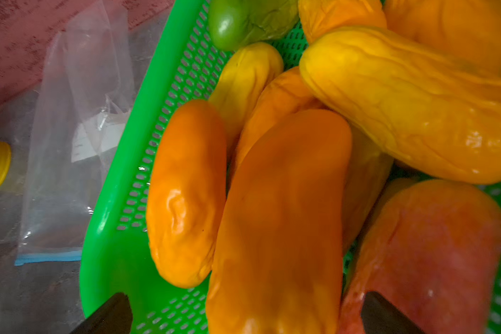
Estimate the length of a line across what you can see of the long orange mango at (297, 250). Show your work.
True span ≈ 7.0 cm
Endpoints: (216, 244), (342, 254)
Apparent span = √((342 - 216)² + (254 - 244)²) = 126 px
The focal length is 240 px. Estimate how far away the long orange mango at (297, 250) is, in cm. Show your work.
Distance = focal length · true span / apparent span = 240 · 7.0 / 126 = 13.3 cm
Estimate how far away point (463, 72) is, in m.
0.110
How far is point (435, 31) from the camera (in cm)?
14.9
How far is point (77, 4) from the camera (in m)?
0.364
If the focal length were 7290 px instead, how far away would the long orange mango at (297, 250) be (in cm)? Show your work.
Distance = focal length · true span / apparent span = 7290 · 7.0 / 126 = 405.0 cm
